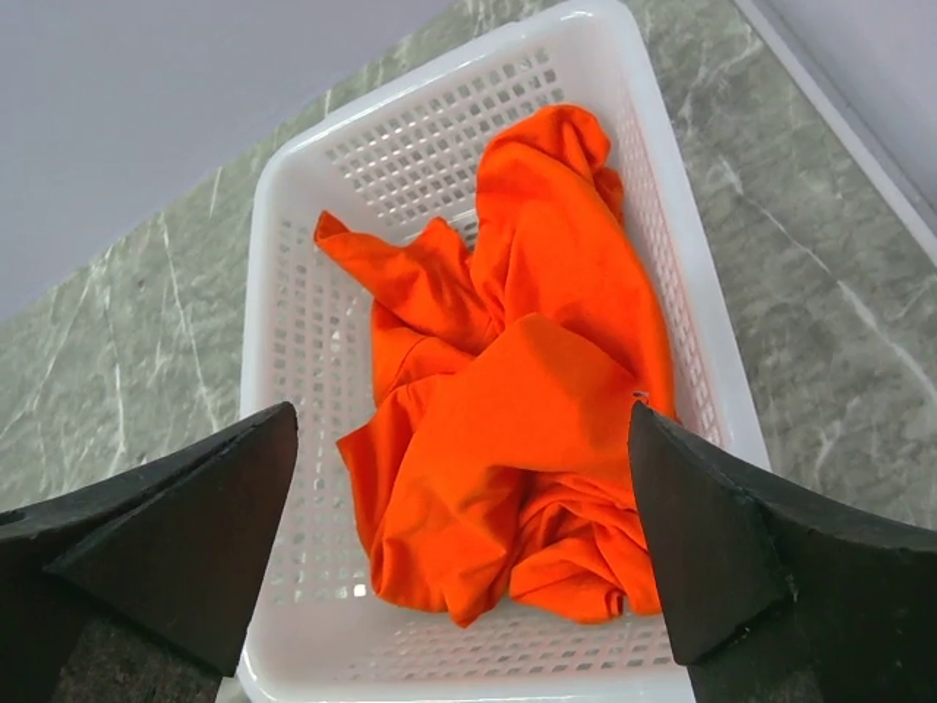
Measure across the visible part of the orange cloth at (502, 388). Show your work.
Actual size ≈ 26.7 cm
Opposite edges: (478, 171), (527, 602)
Size in pixels = √((527 - 478)² + (602 - 171)²) = 434 px
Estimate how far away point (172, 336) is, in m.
0.56
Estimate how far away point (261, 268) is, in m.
0.37
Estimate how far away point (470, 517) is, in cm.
28.8
